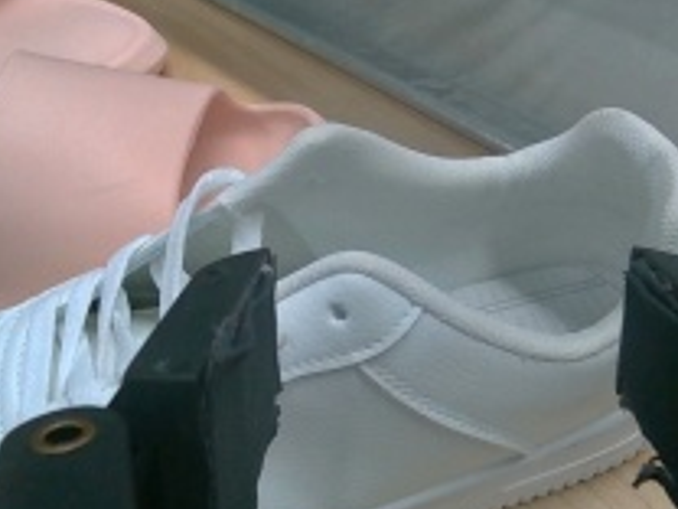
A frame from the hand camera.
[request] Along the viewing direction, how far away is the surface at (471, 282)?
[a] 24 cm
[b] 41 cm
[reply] [a] 24 cm
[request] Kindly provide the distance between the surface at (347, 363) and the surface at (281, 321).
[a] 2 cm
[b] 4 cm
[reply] [a] 2 cm
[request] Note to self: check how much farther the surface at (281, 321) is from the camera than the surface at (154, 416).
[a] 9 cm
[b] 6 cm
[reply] [a] 9 cm
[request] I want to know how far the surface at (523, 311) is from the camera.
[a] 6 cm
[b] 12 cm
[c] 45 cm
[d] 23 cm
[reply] [d] 23 cm
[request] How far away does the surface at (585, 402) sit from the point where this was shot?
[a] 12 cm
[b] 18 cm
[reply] [b] 18 cm
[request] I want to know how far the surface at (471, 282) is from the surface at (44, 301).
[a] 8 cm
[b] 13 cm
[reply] [b] 13 cm
